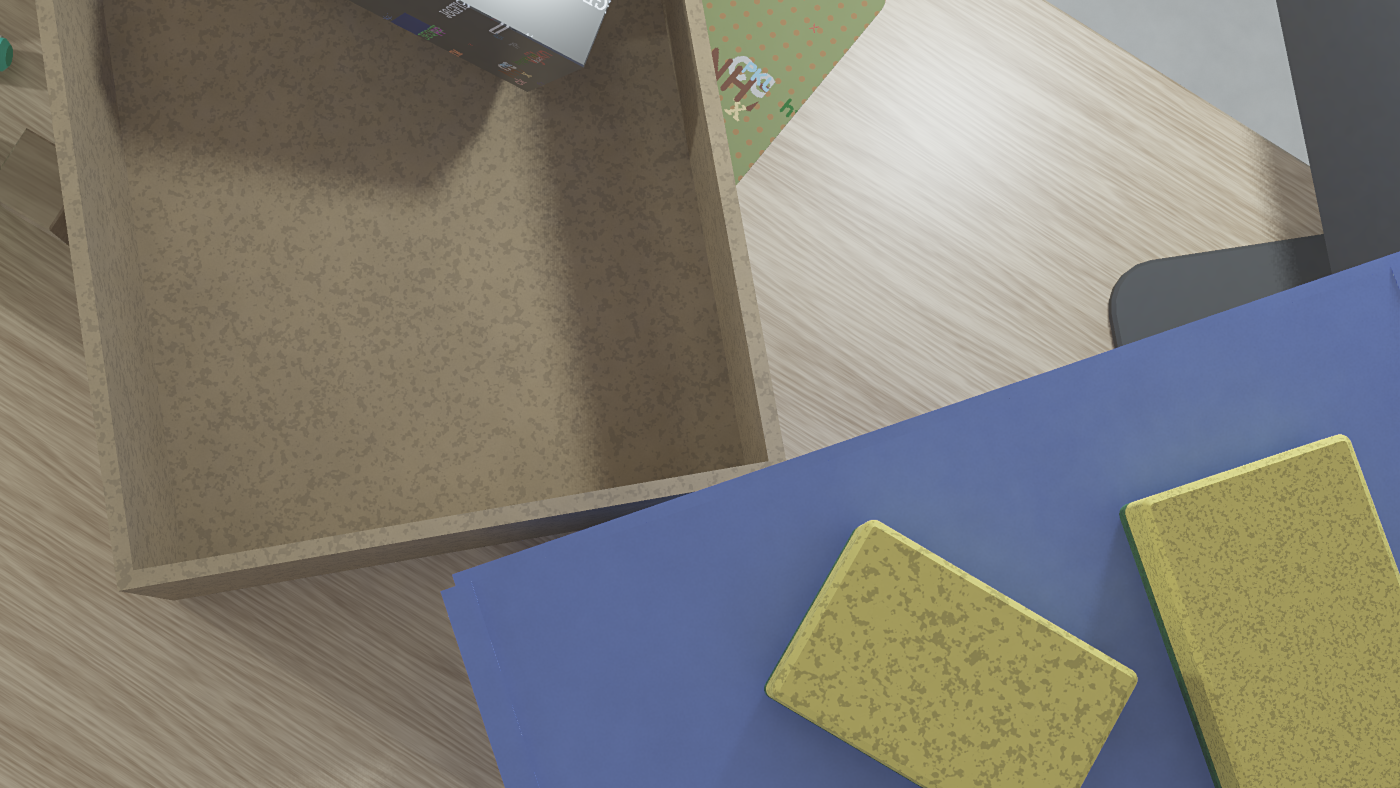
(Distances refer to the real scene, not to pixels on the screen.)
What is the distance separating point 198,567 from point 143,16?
1.042 feet

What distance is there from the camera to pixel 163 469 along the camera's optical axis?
0.988 metres

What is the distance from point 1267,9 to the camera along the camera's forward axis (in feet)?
6.269

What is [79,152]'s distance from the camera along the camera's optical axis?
917 mm

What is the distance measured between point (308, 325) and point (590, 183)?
0.528ft

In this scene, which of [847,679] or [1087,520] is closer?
[847,679]

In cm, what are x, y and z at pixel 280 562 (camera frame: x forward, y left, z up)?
(88.6, 18.5, -7.4)

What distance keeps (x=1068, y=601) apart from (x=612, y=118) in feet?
1.716

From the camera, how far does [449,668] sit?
1.003 m

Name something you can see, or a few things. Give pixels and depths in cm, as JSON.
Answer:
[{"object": "sponge", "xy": [946, 673], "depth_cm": 55.0}]

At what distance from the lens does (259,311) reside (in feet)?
3.341

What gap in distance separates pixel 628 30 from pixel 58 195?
299 mm

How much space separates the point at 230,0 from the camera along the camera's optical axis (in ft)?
3.411

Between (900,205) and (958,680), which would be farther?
(900,205)

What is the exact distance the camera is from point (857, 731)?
1.793 ft

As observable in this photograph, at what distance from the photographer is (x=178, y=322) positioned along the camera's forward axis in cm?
101.5

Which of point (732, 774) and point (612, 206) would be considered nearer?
point (732, 774)

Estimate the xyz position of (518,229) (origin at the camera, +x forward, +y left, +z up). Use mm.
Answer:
(1031, 93, 84)
